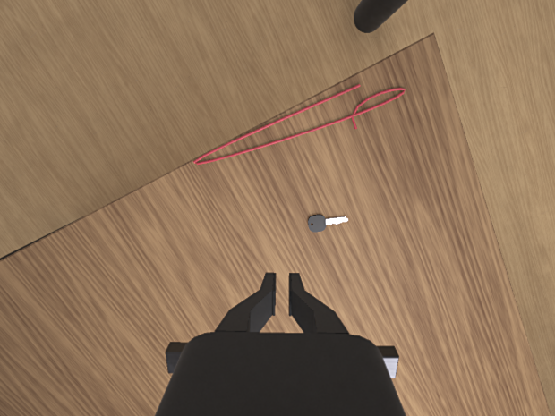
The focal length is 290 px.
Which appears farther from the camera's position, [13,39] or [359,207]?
[13,39]

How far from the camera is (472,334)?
45.5cm

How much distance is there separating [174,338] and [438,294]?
412 millimetres

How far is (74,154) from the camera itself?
1.01 meters

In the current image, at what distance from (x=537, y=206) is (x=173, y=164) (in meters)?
1.34

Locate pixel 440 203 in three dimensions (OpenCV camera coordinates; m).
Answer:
(0.222, -0.006, 0.392)

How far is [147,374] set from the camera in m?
0.48

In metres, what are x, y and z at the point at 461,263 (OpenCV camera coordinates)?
(0.267, 0.080, 0.419)

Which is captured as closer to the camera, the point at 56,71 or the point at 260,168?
the point at 260,168

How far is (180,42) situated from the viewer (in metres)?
0.91

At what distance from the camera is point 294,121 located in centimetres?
36.1

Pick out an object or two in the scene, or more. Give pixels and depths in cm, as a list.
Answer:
- key (322,222): 39.7 cm

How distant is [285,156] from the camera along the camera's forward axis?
1.227 feet

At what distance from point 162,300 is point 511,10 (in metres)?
1.24

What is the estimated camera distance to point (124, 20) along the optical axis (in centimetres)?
89.2

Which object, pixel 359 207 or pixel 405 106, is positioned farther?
pixel 359 207

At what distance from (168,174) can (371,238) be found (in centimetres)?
29.1

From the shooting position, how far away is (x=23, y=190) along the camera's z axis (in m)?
1.05
